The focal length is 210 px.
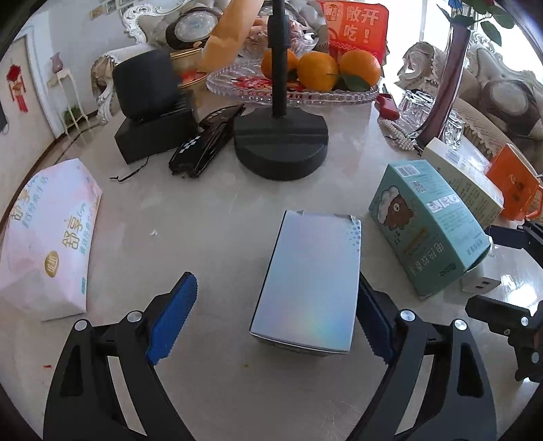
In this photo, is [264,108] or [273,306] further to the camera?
[264,108]

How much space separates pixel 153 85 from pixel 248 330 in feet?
0.809

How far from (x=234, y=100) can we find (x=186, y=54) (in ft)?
0.349

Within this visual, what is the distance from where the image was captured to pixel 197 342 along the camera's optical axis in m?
0.101

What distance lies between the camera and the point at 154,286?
0.398ft

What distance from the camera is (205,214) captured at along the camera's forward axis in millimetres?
158

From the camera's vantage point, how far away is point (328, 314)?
0.243 feet

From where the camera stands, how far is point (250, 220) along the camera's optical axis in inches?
6.10

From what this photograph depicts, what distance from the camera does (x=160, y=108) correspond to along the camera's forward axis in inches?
7.47

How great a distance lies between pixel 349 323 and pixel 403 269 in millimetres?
83

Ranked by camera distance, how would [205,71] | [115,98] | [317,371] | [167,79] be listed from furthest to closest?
[115,98] > [205,71] > [167,79] > [317,371]

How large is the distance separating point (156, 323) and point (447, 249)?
14.3 cm

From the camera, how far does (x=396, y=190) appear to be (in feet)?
0.385

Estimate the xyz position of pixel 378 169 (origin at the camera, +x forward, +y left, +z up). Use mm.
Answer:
(192, -110, 52)

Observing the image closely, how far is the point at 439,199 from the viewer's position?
3.94 inches

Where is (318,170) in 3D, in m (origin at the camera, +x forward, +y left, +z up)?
(0.190, -0.044, 0.047)

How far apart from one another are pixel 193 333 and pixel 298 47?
1.888 feet

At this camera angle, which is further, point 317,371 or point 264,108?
point 264,108

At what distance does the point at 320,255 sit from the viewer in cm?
9.0

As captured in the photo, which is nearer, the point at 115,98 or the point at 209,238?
the point at 209,238

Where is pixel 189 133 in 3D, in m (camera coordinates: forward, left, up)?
(0.211, 0.092, 0.099)

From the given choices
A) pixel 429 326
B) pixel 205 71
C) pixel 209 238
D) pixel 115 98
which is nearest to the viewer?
pixel 429 326

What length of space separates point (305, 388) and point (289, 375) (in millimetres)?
12
